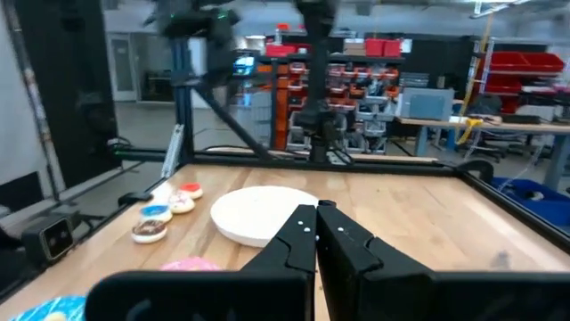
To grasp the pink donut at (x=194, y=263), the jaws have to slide left.
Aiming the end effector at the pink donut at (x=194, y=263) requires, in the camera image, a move down.
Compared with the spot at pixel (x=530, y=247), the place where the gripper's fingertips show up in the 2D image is higher.
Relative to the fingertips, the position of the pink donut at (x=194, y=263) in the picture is lower.
